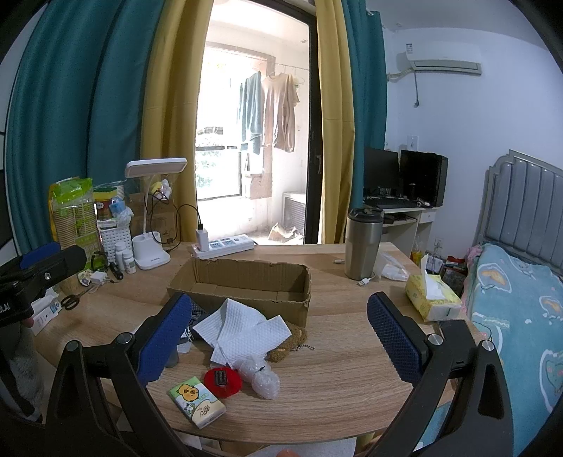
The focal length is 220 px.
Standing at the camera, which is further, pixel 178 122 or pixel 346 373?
pixel 178 122

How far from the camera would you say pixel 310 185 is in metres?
1.433

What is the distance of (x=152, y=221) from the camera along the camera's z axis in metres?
0.610

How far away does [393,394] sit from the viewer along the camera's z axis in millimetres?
205

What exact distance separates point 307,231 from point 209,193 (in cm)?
141.8

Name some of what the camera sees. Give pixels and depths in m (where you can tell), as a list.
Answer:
- brown plush [290, 343]: 0.299 m
- small tissue pack [195, 401]: 0.187 m
- bubble-wrap wad [260, 380]: 0.216 m
- steel tumbler [362, 243]: 0.464 m
- yellow tissue box [431, 299]: 0.309 m
- bed [521, 316]

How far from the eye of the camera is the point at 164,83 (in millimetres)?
577

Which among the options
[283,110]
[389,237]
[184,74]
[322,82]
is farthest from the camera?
[283,110]

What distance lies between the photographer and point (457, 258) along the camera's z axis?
157.3 centimetres

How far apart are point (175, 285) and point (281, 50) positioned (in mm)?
2246

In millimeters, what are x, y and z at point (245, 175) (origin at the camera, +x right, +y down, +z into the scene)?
(-410, -668, 2575)

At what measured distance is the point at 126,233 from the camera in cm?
51.8

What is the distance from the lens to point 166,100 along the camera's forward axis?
2.053 ft

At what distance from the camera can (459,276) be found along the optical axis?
1389mm

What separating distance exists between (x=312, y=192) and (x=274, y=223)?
154.9cm

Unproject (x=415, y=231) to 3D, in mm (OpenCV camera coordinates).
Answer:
(1110, 13, 1513)

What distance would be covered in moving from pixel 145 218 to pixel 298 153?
4.967 feet

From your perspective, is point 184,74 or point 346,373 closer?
point 346,373
